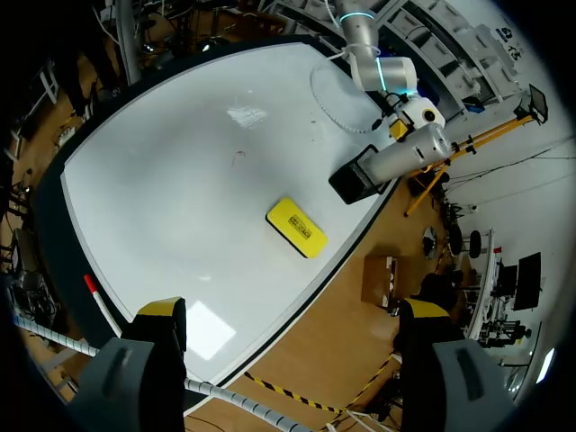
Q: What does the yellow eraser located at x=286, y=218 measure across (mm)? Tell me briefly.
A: I'd estimate 53mm.
